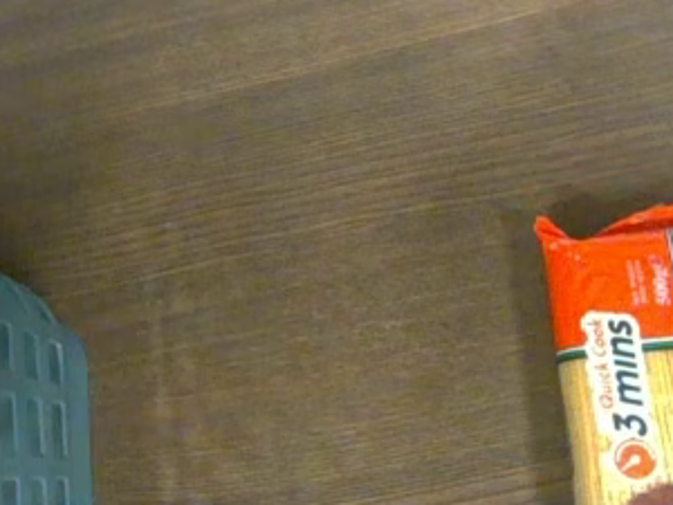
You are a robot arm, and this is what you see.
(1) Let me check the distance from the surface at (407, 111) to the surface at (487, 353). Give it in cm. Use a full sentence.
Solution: The segment joining the surface at (407, 111) and the surface at (487, 353) has a length of 14.5 centimeters.
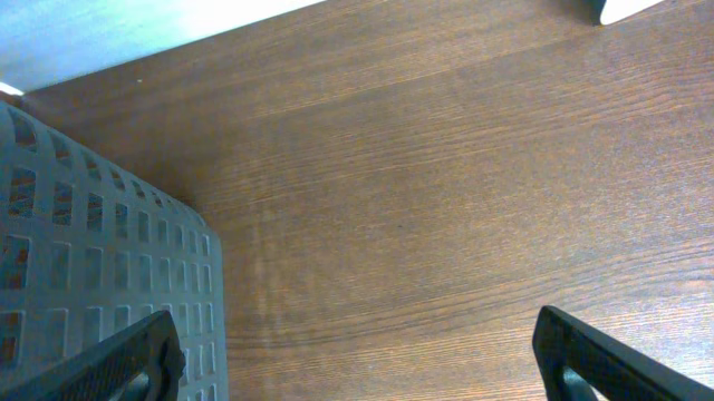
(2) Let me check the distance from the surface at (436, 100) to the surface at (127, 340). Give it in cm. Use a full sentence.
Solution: The segment joining the surface at (436, 100) and the surface at (127, 340) has a length of 38.5 centimeters.
